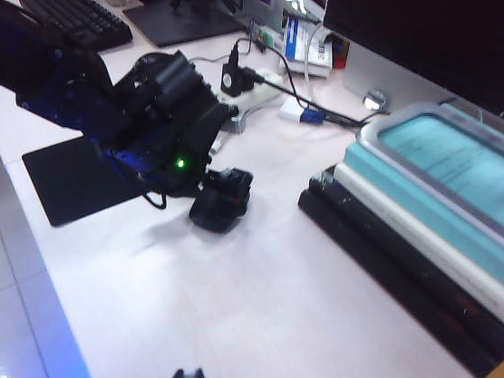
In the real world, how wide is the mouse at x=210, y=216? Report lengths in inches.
2.4 inches

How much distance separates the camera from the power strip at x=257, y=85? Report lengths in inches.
28.5 inches

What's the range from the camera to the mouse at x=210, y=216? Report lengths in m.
0.505 metres

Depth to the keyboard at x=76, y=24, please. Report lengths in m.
0.897 metres

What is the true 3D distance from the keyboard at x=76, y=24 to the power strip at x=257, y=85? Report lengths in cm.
45.7 centimetres

